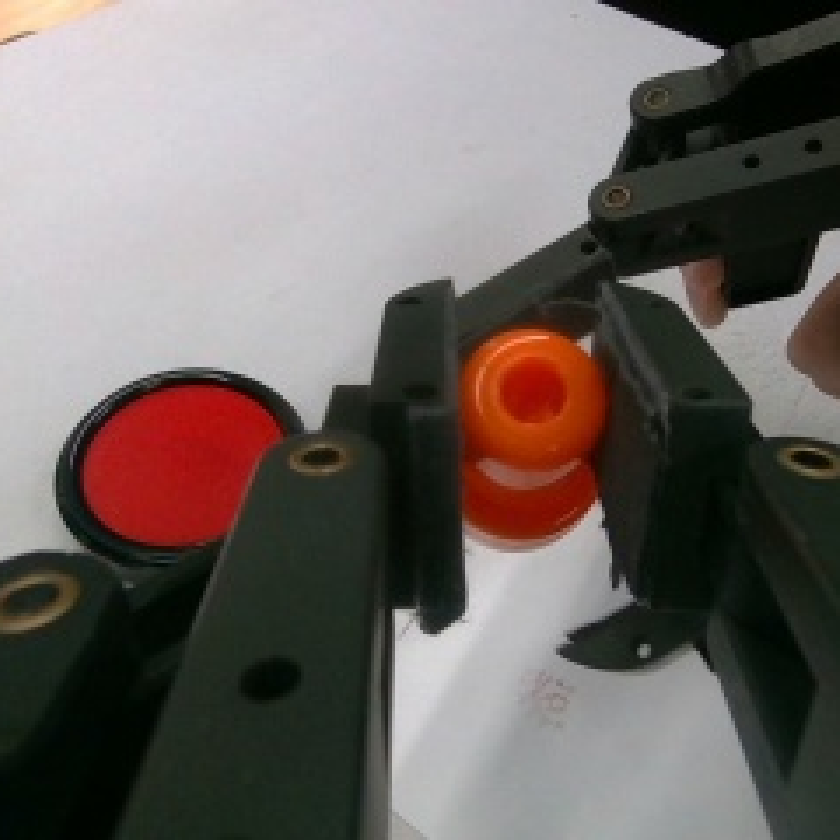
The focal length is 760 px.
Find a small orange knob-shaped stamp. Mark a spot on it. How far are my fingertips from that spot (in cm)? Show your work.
Where the fingertips would meet: at (506, 387), depth ~ 10.8 cm
Small orange knob-shaped stamp: at (530, 376), depth ~ 10.5 cm
Ahead = object depth - fingertip depth = 10.5 - 10.8 = -0.3 cm
Right of the fingertips ~ 0.3 cm
Down from the fingertips ~ -0.1 cm
Straight-line distance = sqrt(ahead**2 + right**2 + down**2) = sqrt((-0.3)**2 + 0.3**2 + (-0.1)**2) = 0.4 cm
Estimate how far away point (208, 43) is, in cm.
37.8
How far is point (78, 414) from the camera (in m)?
0.233
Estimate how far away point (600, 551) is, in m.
0.227
